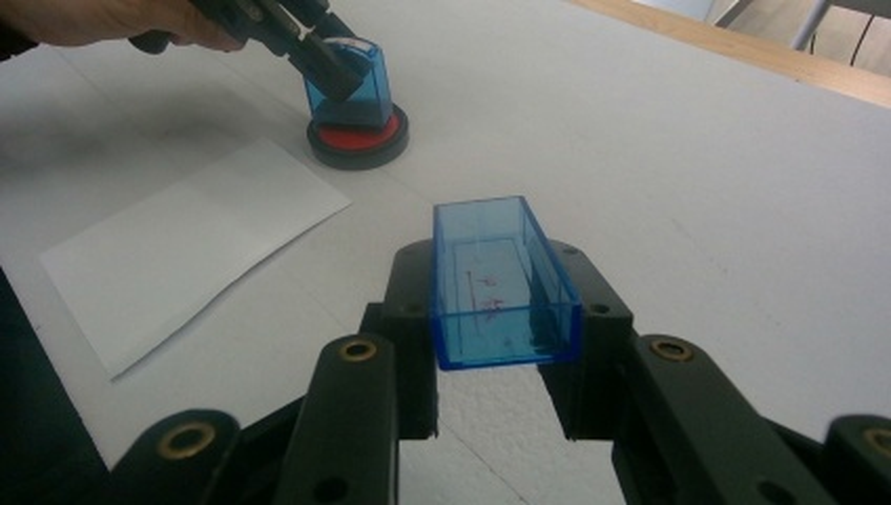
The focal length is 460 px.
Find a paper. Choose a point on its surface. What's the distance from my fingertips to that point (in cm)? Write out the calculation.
Where the fingertips would meet: at (480, 278), depth ≈ 11.2 cm
Paper: at (143, 268), depth ≈ 25.0 cm
Forward = object depth − fingertip depth = 25.0 − 11.2 = 13.8 cm
Right of the fingertips ≈ -17.5 cm
Down from the fingertips ≈ 0.3 cm
Total distance = √(forward² + right² + down²) = √(13.8² + (-17.5)² + 0.3²) = 22.3 cm
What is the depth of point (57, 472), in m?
0.19
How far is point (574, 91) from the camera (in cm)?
35.5
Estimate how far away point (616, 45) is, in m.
0.40
